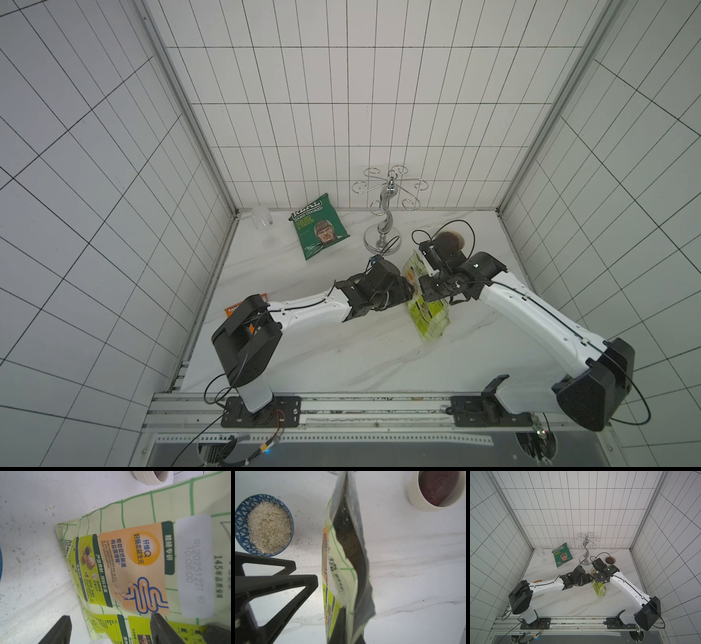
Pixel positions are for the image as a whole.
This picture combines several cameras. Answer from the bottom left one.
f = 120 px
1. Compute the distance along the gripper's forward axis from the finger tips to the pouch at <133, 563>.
0.8 in from the fingertips.
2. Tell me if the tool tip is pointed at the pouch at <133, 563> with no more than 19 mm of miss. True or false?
False.
